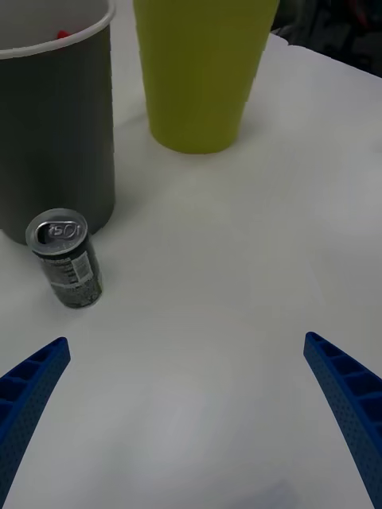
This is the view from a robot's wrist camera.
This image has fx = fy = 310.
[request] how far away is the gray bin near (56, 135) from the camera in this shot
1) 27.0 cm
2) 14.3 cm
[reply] 1
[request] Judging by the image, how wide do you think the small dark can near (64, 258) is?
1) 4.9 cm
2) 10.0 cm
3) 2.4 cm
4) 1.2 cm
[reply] 1
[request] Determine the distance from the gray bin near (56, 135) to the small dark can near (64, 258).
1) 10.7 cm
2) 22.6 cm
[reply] 1
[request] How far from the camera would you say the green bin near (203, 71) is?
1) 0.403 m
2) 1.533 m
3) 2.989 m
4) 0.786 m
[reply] 1
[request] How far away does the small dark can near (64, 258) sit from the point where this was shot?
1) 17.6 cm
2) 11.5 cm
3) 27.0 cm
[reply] 3
